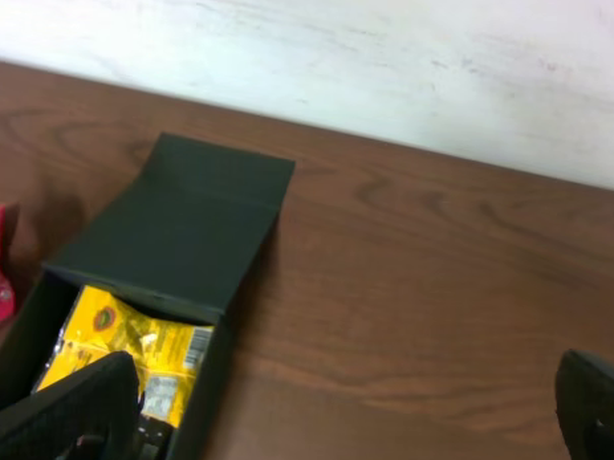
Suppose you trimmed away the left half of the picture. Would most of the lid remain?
no
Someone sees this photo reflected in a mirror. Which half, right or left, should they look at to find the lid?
right
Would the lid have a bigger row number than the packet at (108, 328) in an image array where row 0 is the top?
no
